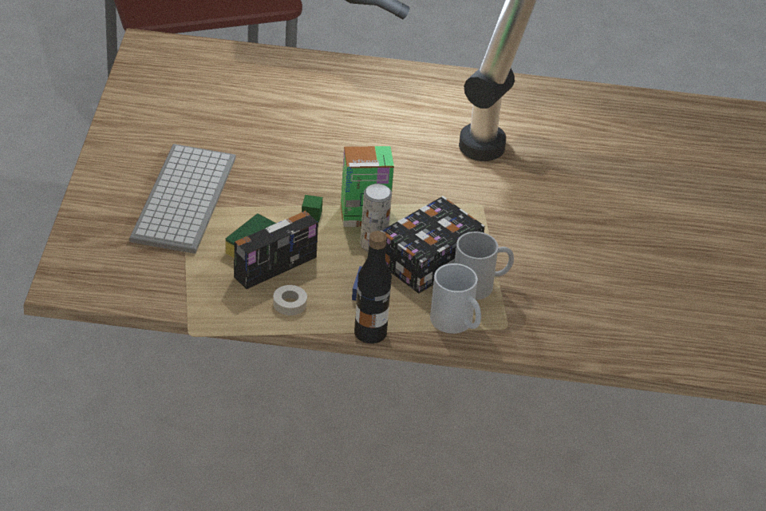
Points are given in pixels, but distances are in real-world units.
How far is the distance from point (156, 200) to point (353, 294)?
45.7 cm

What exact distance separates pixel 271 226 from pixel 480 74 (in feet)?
1.796

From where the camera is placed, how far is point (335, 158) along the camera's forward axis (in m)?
3.987

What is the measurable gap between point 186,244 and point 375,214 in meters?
0.364

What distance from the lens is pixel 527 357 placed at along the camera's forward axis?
3584mm

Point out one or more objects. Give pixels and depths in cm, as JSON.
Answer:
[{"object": "mug", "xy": [482, 259], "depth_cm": 362.5}]

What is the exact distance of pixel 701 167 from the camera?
4038 mm

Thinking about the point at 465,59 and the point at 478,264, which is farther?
the point at 465,59

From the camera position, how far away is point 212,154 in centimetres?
394.3

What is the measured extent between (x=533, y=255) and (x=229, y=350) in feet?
3.276

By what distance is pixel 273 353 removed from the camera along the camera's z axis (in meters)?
4.532

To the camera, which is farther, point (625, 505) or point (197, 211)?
point (625, 505)

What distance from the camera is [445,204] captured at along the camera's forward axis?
12.377 ft

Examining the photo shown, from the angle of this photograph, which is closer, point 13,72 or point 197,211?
point 197,211

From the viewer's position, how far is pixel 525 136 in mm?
4079

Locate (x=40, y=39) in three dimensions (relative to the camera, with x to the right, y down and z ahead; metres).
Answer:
(-0.939, -0.591, 5.404)

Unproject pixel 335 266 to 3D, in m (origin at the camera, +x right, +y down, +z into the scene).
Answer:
(-0.090, 0.020, 3.738)

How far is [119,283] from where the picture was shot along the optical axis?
366.6 centimetres
